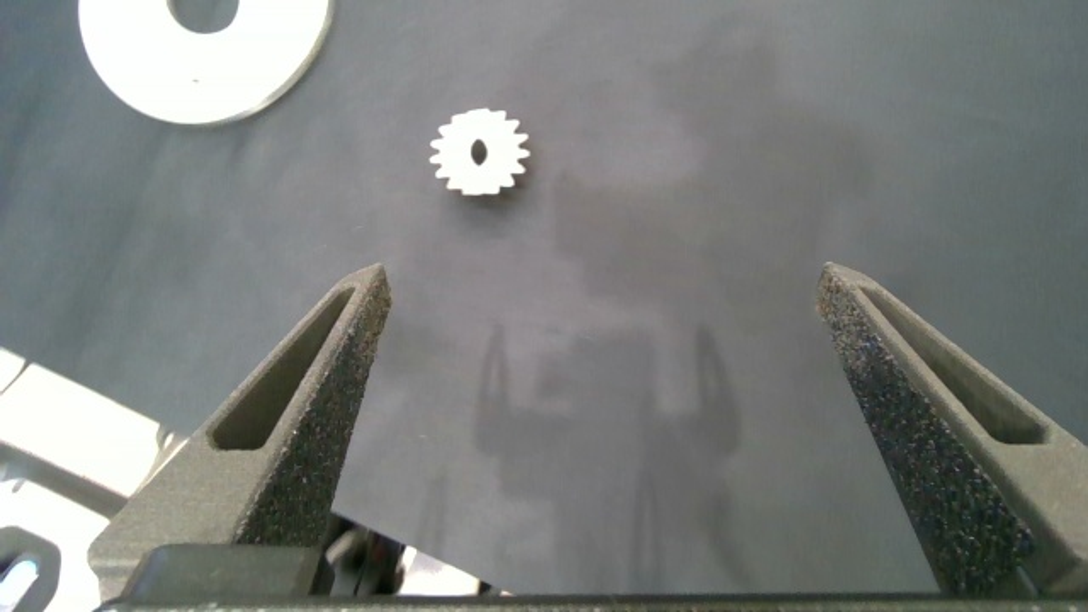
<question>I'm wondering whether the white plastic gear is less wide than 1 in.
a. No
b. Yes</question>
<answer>a. No</answer>
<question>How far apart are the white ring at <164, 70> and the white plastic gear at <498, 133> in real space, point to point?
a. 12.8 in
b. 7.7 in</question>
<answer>b. 7.7 in</answer>
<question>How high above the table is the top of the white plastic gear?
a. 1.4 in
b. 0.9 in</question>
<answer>b. 0.9 in</answer>
